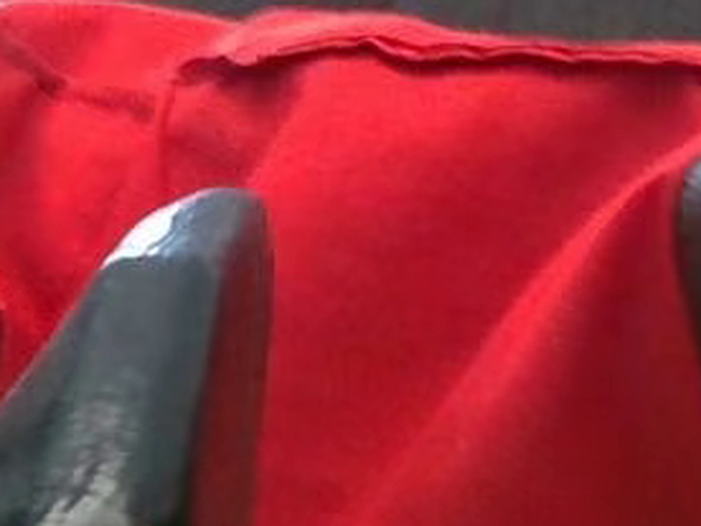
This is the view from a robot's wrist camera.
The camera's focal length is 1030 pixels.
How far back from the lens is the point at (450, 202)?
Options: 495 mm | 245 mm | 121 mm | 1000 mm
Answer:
121 mm
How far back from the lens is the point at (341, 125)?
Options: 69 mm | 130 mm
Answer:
130 mm
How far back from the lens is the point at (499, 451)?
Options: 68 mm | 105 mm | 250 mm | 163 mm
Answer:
105 mm
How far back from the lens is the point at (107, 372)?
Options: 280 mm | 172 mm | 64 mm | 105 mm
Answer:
64 mm
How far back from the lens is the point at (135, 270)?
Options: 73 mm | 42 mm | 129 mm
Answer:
73 mm
